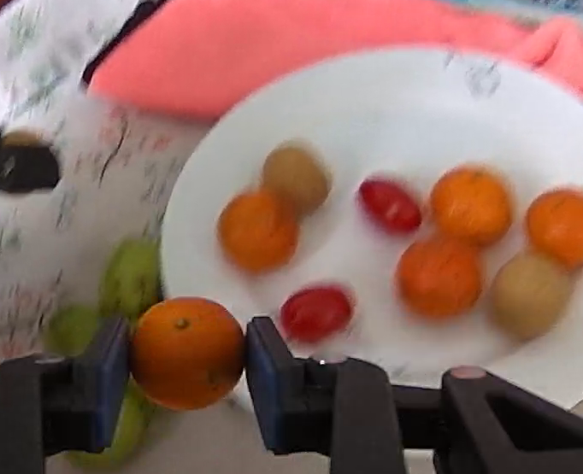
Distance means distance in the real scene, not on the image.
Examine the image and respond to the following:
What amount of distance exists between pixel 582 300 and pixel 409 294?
0.067 m

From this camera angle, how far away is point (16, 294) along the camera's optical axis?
27.3 centimetres

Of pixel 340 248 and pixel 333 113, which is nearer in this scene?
pixel 340 248

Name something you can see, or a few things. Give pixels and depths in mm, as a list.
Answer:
- small orange [186, 352]: 129 mm

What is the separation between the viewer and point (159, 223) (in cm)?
28.8

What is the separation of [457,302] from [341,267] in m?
0.053

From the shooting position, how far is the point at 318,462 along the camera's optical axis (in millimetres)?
207

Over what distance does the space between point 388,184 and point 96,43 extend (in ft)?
0.857

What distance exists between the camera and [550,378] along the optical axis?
0.657 ft

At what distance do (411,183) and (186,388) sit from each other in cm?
17.1

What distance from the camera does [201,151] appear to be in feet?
0.950

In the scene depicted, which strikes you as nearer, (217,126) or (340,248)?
(340,248)

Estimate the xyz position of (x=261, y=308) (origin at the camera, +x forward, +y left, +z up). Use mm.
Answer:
(240, 11, -27)

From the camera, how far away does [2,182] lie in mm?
156

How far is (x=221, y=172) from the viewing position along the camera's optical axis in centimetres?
28.3

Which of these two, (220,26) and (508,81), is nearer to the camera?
(508,81)

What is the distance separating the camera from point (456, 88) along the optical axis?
0.297 meters

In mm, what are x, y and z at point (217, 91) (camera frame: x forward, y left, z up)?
(322, 38, 75)
